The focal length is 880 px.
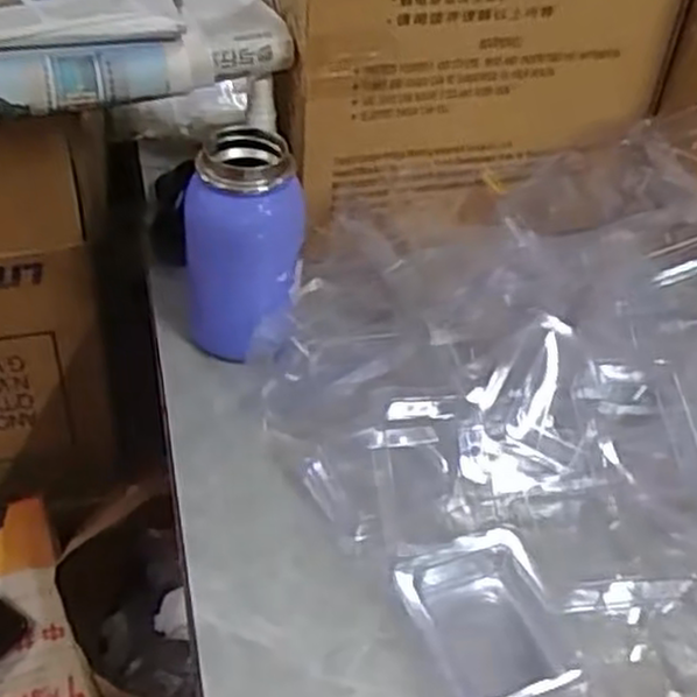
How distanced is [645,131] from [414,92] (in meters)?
0.17

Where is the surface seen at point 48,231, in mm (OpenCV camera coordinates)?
(-229, -89, 671)

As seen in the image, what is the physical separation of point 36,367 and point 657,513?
534 mm

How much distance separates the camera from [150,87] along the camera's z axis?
56.6 centimetres

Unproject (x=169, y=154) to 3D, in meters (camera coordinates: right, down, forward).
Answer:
(-0.160, -0.173, 0.786)

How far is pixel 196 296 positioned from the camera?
23.04 inches

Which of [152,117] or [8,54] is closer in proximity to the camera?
[8,54]

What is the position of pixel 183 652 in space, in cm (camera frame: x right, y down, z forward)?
(-14.7, 27.0, 78.1)

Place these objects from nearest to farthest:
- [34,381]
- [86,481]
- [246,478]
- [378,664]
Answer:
[378,664], [246,478], [34,381], [86,481]

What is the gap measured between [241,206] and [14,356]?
1.129ft

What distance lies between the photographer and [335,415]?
549 millimetres

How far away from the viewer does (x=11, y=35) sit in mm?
534

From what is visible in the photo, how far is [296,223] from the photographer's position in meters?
0.55

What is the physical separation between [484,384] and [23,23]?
0.36 metres

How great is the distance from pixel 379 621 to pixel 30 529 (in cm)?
47.0

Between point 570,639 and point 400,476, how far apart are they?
0.436 feet

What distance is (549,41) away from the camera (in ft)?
2.05

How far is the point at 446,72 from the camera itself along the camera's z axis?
618 millimetres

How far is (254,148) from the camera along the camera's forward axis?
1.816 ft

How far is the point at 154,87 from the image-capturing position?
568mm

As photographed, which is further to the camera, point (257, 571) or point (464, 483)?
point (464, 483)

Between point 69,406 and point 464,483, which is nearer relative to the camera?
point 464,483

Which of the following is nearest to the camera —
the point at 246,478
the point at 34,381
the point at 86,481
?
the point at 246,478
